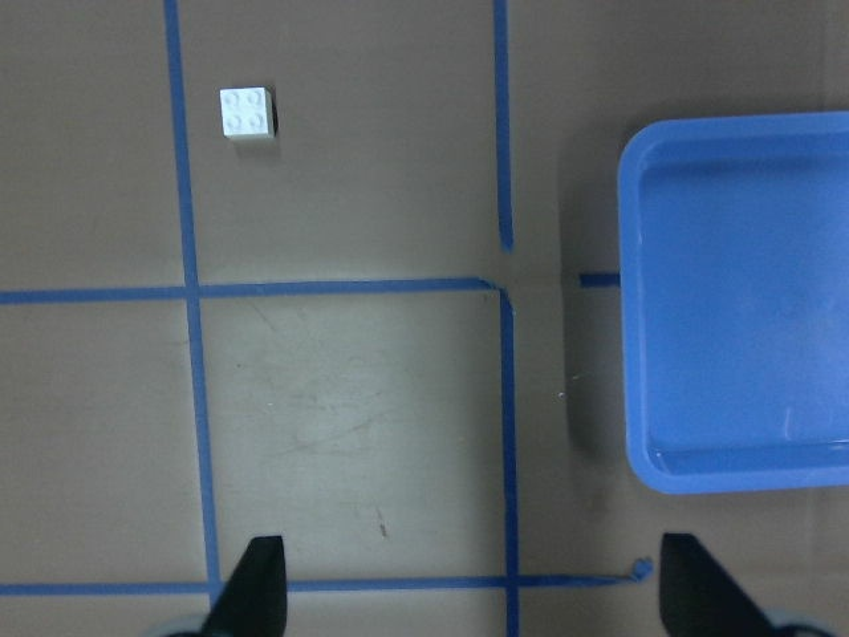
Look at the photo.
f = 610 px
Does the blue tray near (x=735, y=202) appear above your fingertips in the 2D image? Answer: yes
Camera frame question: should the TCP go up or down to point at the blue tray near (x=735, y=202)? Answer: up
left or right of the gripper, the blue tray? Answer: right
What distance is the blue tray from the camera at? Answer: 40.3cm
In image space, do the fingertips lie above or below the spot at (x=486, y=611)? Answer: above
